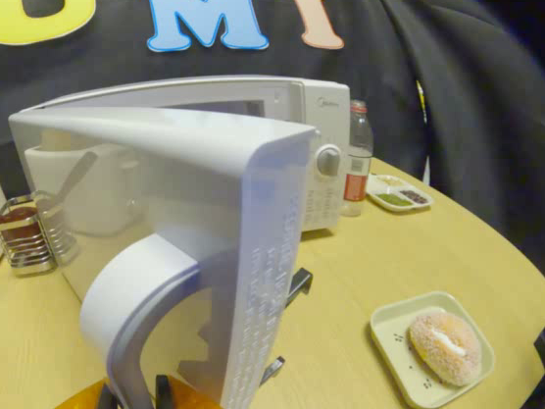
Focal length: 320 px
The depth offset of the surface at (6,141) relative to the surface at (134,406) is 18 inches.
The vector from the surface at (112,74) to the surface at (178,25) has a length of 10 inches.
As far as I can tell, the surface at (347,225) is 23 inches from the camera.
Comparing the surface at (71,212) with the surface at (95,75), the nearer to the camera is the surface at (71,212).
